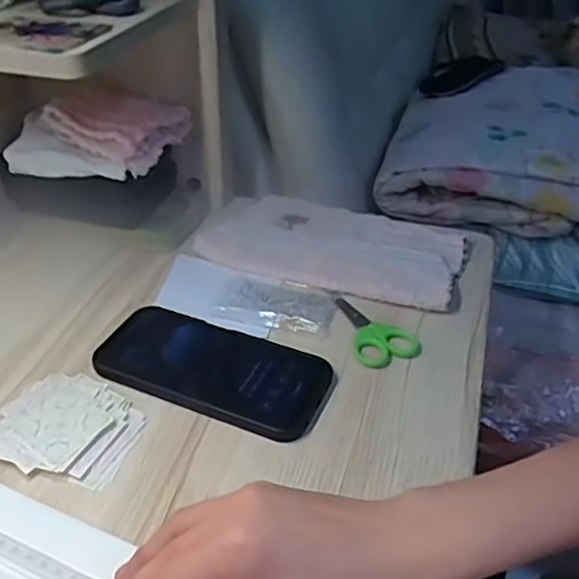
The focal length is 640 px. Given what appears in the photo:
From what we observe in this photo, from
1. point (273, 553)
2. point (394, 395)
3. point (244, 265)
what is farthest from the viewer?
point (244, 265)

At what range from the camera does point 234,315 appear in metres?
0.51

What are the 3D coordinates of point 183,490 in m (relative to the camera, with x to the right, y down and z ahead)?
(-0.064, 0.122, 0.382)

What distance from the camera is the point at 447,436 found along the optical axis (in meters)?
0.43

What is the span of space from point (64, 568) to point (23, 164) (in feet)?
1.22

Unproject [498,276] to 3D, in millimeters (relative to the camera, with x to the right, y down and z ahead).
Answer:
(296, -18, 924)

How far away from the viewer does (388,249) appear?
1.951 ft

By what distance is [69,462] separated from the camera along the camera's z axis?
0.39m

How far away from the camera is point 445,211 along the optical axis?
3.023 feet

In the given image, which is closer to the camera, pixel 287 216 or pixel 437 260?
pixel 437 260

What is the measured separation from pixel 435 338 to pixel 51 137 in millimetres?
382

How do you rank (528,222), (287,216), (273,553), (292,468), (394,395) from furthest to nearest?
(528,222) > (287,216) > (394,395) > (292,468) > (273,553)

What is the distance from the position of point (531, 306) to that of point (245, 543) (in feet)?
2.38

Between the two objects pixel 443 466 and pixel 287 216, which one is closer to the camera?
pixel 443 466

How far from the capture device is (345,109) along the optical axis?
114.0 cm

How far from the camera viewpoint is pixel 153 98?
2.004 ft

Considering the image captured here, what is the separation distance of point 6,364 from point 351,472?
269mm

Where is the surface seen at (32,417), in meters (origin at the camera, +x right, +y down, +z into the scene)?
(-0.170, 0.085, 0.415)

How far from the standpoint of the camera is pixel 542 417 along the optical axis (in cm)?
76.2

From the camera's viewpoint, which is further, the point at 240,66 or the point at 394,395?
the point at 240,66

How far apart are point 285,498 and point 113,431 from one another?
164 mm

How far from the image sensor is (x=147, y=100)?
1.997 feet

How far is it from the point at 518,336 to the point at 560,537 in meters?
0.57
